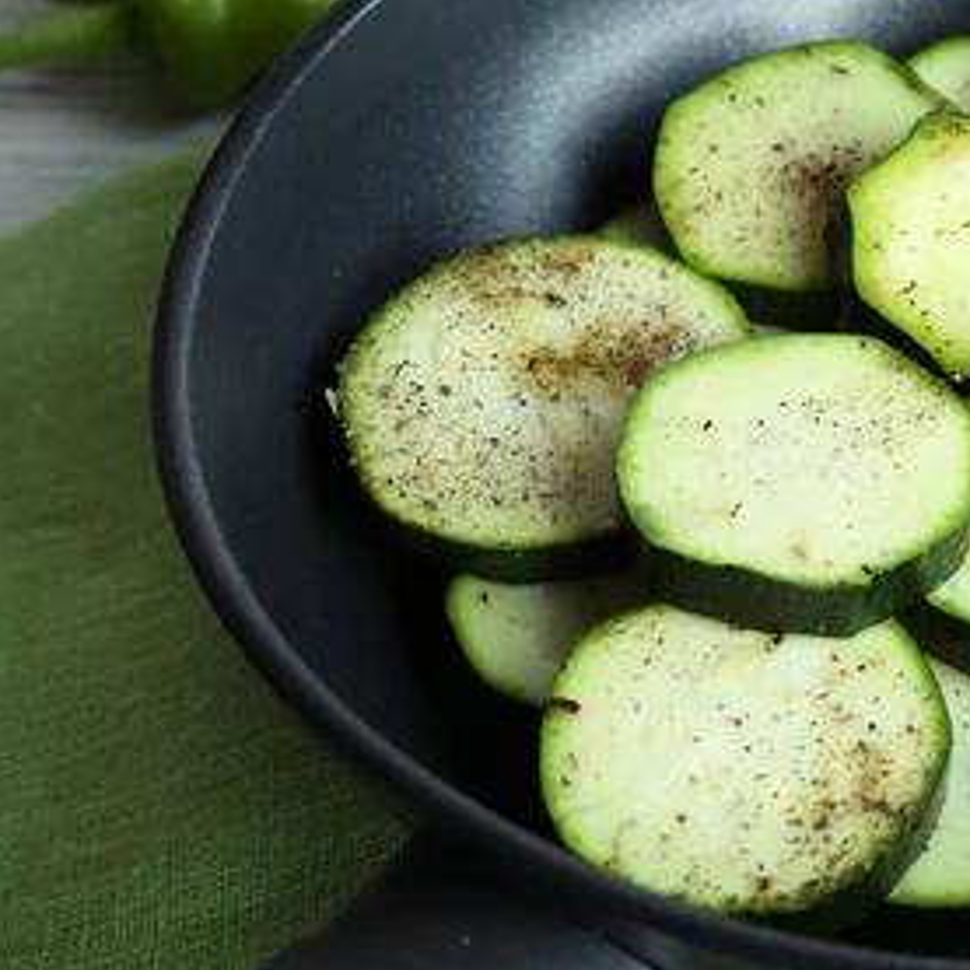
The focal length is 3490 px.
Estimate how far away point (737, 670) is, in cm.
46.8
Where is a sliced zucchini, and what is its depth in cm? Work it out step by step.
Pixel: (520, 397)
Edge pixels: (390, 516), (663, 257)
Span in pixels = sqrt((663 - 390)^2 + (516 - 257)^2) = 376 px
Actual span: about 5.5 cm
Distance from the camera = focal length * actual span / span in pixels = 3490 * 5.5 / 376 = 51.1 cm
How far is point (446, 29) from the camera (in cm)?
54.2
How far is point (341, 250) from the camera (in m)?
0.521
